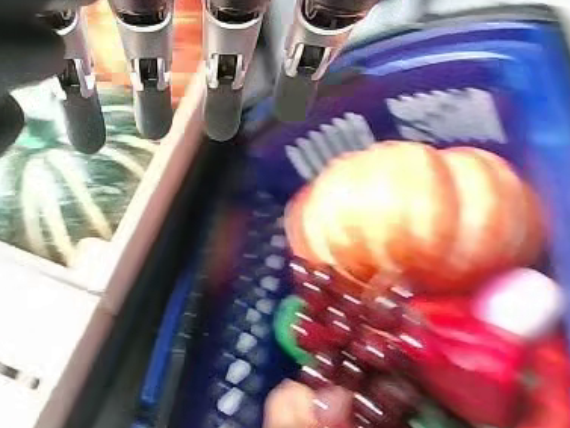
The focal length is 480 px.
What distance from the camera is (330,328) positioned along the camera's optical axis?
0.425 m

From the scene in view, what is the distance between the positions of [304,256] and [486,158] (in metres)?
0.188

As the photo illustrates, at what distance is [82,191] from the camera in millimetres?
392

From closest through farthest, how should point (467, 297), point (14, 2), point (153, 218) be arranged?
point (14, 2)
point (153, 218)
point (467, 297)

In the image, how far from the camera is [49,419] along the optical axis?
30.2 cm

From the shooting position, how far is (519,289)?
47.5 cm

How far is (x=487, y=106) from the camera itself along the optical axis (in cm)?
51.3

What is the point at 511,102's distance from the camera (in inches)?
19.01

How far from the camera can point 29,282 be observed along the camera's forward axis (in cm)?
36.0

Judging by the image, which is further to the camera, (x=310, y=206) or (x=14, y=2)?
(x=310, y=206)

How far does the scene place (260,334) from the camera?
50.6 cm

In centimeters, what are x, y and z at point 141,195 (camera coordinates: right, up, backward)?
(-12.3, 1.7, -39.7)

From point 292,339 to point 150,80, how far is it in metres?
0.373

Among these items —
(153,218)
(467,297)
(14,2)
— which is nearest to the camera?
(14,2)

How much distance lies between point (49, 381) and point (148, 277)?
0.405ft

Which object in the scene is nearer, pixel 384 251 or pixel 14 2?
pixel 14 2

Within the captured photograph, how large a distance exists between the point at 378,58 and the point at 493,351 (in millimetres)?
298

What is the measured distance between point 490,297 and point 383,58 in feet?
0.829

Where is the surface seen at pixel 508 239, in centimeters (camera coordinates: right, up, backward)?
(19.3, -2.4, -48.1)

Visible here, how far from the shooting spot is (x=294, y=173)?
0.605 meters

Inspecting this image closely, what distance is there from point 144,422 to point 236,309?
15.2 centimetres

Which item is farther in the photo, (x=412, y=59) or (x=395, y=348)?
(x=412, y=59)

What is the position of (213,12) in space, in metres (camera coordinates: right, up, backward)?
(-0.019, 0.053, -0.129)
